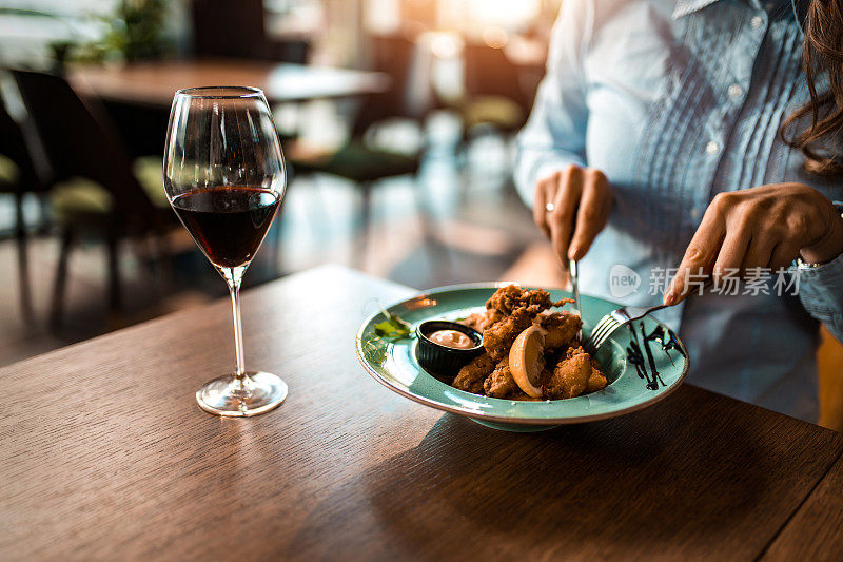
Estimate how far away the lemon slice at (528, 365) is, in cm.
61.1
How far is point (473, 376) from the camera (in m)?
0.640
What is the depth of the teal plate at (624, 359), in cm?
62.9
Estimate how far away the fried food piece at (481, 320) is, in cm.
73.9
